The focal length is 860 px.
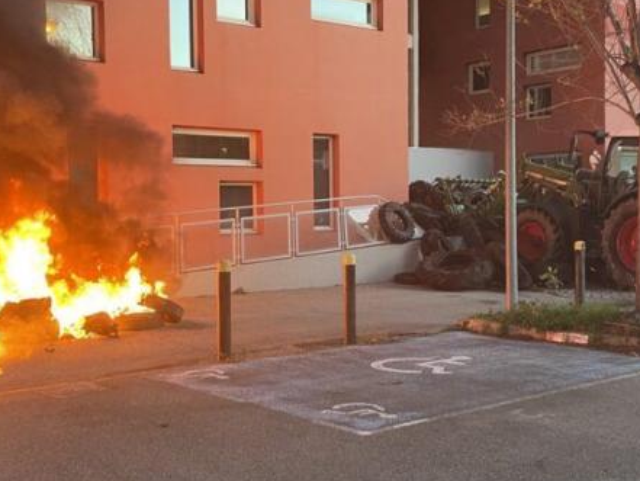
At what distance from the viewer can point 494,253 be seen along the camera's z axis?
611 inches

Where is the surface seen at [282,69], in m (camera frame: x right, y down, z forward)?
(-0.71, -3.23, 16.16)

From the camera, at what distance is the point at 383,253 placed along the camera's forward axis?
16251mm

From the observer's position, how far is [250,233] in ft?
49.8

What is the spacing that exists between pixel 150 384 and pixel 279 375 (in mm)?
1150

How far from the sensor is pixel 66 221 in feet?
33.8

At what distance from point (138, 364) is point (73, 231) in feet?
9.12

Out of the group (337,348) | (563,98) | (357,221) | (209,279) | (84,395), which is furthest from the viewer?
(563,98)

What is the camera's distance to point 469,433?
5642mm

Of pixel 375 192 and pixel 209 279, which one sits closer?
pixel 209 279

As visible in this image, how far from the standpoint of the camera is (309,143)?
16601mm

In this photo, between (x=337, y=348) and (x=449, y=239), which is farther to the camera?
(x=449, y=239)

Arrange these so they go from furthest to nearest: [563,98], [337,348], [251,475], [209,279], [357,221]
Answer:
[563,98] > [357,221] > [209,279] > [337,348] > [251,475]

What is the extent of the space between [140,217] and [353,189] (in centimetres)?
614

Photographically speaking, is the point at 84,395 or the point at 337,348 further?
the point at 337,348

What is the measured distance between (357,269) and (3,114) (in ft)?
25.4

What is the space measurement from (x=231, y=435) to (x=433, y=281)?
32.7ft

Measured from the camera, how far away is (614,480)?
4722mm

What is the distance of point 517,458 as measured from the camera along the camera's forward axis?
511 cm

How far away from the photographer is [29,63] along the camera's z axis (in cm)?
1025

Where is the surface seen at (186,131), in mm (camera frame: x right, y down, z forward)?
(-2349, -1914, 15003)

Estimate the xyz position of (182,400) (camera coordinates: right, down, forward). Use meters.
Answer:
(-1.06, 1.23, 6.56)

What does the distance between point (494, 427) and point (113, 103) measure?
9.82 meters
